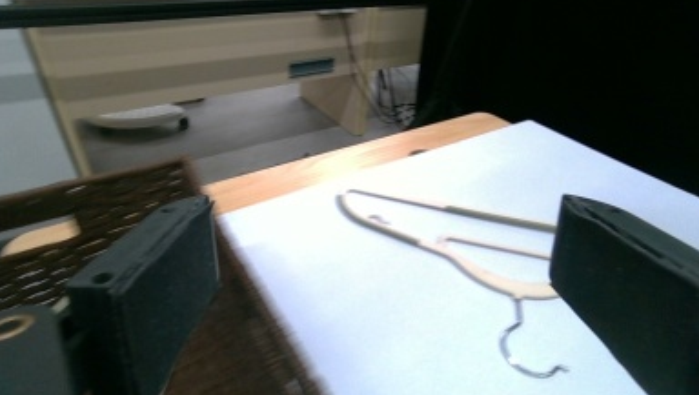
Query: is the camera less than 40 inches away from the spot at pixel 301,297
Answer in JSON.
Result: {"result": true}
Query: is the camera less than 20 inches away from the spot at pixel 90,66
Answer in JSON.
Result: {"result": false}
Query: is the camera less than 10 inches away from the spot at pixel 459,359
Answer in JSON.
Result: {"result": false}
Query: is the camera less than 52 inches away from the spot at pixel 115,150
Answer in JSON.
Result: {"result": false}
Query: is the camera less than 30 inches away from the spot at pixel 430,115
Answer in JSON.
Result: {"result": false}
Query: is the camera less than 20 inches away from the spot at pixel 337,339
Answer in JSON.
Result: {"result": true}
